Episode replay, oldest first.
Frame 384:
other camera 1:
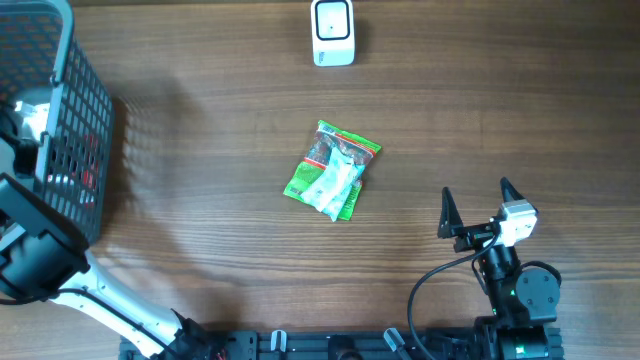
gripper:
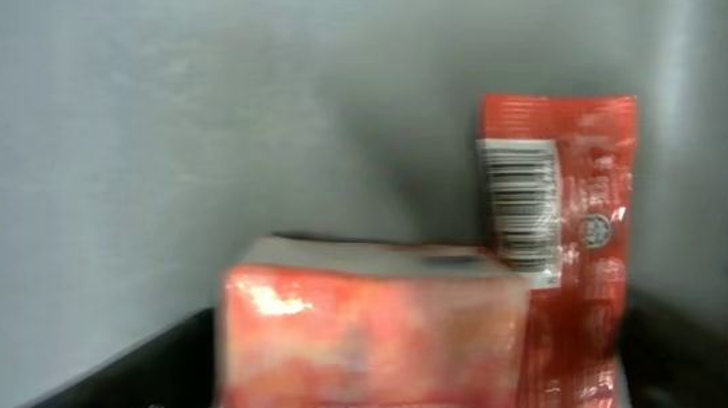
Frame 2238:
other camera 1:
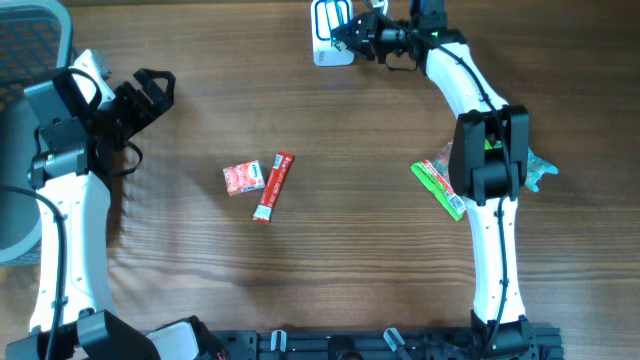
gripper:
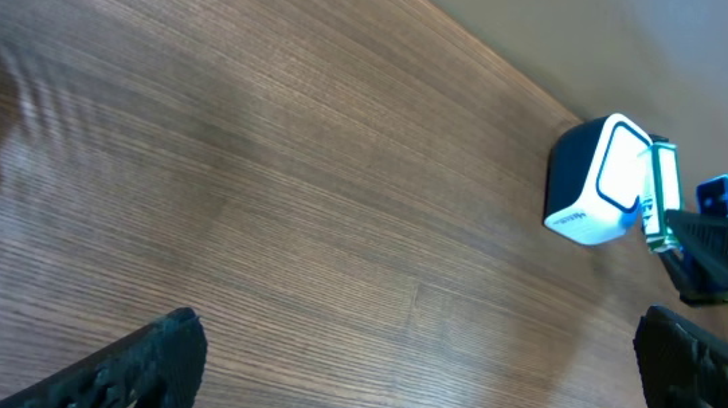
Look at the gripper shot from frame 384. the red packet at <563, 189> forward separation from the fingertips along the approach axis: 0.008 metres
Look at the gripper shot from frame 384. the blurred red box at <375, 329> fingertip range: 0.025 metres
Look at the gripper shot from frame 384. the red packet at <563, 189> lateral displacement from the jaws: 0.030 metres right
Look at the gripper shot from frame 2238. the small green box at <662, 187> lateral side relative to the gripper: right
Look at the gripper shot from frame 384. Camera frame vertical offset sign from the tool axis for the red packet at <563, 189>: up
